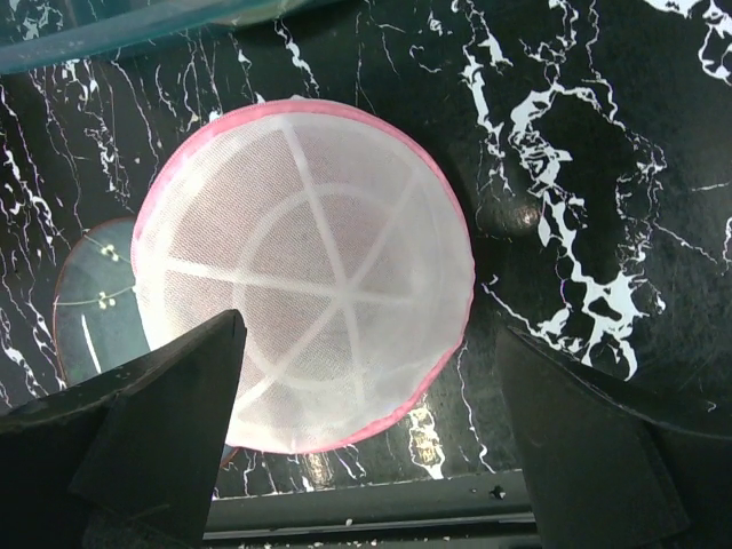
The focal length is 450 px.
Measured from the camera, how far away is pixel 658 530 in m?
0.069

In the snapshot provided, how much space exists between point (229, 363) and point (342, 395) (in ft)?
0.254

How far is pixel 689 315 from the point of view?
0.772 feet

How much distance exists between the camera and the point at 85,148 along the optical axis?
373mm

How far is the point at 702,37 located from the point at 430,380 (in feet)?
0.703

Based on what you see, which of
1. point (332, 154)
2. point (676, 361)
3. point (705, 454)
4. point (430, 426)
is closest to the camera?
point (705, 454)

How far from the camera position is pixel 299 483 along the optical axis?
34.7 centimetres

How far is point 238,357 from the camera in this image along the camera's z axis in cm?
14.6

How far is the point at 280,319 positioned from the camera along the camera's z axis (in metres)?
0.180

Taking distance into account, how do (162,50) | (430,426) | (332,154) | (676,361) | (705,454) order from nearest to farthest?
(705,454), (332,154), (676,361), (430,426), (162,50)

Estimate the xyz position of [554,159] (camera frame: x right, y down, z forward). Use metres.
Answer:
(0.102, -0.067, 0.247)

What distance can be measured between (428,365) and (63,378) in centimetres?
39.2

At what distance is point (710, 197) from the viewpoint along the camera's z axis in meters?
0.224

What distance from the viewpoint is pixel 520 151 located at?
0.830 feet

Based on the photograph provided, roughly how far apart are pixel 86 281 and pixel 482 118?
0.336 meters

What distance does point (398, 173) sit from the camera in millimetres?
201

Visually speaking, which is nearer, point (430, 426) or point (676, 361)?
point (676, 361)

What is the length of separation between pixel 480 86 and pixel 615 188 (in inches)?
3.68

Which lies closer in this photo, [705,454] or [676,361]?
[705,454]

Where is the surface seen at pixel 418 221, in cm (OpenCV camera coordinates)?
(2.2, -2.7, 20.9)

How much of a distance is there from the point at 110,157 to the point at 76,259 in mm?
88

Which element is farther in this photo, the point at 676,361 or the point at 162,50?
the point at 162,50

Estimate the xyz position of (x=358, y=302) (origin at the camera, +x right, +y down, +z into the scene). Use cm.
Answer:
(-0.5, 1.0, 19.5)
